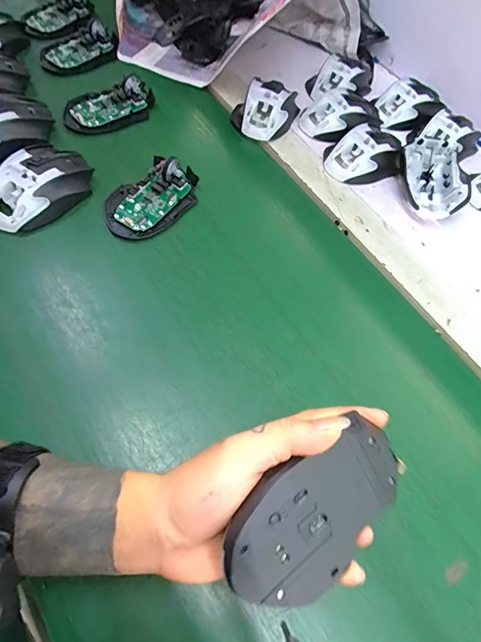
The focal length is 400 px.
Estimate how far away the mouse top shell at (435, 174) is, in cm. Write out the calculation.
Opposite edges: (435, 139), (435, 220)
Real size ≈ 9.9 cm
Apparent size = 220 - 139 = 81 px
Depth = focal length · real size / apparent size = 400 · 9.9 / 81 = 48.9 cm
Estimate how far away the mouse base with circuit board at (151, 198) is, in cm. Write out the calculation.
Opposite edges: (112, 234), (190, 168)
Real size ≈ 11.0 cm
Apparent size = √((190 - 112)² + (234 - 168)²) = 102 px
Depth = focal length · real size / apparent size = 400 · 11.0 / 102 = 43.1 cm
